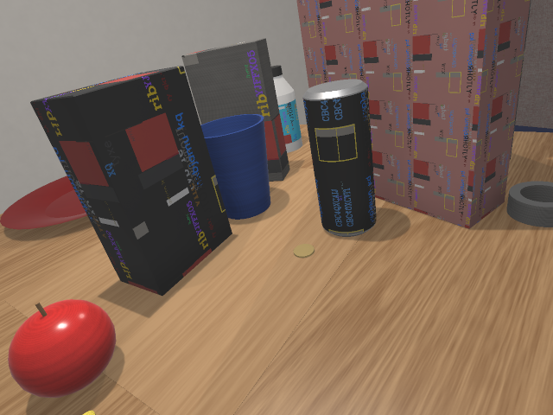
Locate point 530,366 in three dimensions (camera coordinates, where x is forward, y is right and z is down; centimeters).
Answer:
(18.9, 13.8, 8.6)

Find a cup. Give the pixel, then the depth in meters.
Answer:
(239, 163), 0.359 meters

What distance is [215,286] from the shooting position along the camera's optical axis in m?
0.30

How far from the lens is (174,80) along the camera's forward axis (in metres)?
0.29

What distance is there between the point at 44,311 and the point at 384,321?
0.713 ft

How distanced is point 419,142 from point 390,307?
150 mm

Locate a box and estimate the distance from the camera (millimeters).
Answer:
(239, 92), 428 millimeters

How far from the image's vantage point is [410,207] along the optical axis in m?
0.35

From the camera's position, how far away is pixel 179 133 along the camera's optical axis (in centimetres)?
29.8

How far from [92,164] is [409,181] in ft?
0.90

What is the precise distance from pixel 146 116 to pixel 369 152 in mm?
183

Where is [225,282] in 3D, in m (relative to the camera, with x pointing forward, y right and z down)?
(0.303, -0.045, 0.065)

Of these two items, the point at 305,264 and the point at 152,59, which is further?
the point at 152,59

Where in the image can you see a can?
[342, 155]

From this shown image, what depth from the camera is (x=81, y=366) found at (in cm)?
21.0

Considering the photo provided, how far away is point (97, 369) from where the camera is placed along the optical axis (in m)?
0.22

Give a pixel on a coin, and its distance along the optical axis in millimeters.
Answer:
[303, 251], 318 millimeters

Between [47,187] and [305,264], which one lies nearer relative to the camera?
[305,264]

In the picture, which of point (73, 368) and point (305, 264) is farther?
point (305, 264)

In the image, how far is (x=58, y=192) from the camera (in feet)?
1.94

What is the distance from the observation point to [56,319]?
0.21m
